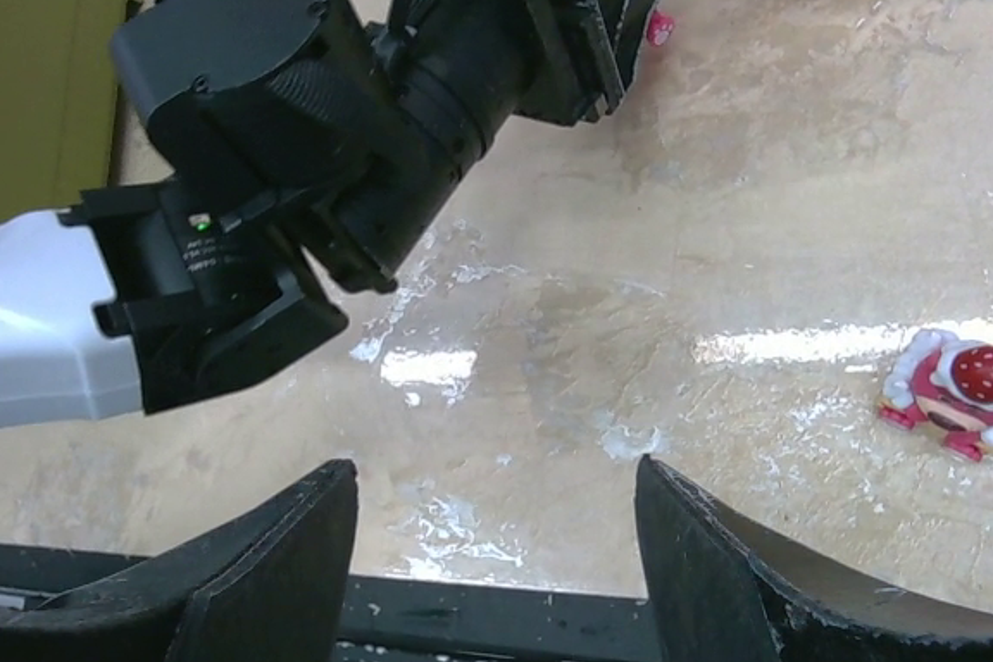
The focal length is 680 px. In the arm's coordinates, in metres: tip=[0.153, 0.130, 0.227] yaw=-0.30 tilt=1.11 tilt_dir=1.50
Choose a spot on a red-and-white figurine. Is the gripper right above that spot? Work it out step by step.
Red-and-white figurine: pixel (971, 388)
Spot straight below the gripper: (681, 501)
Offset right in the image ≈ 0.118 m
Offset up in the image ≈ 0.036 m
Image right, in the arm's axes = (cos(yaw), sin(yaw)) = (cos(-0.30), sin(-0.30)) = (0.955, -0.296)
Image up, in the arm's axes = (-sin(yaw), cos(yaw)) = (0.296, 0.955)
Move = offset right × image right + offset up × image up = 0.118 × (0.955, -0.296) + 0.036 × (0.296, 0.955) = (0.123, -0.001) m
New position = tip + move = (0.153, 0.130) + (0.123, -0.001) = (0.276, 0.129) m
Distance to move = √(0.123² + (-0.001)²) = 0.123 m
Lined up (within 0.02 m)? 0.123 ≥ 0.02, so no
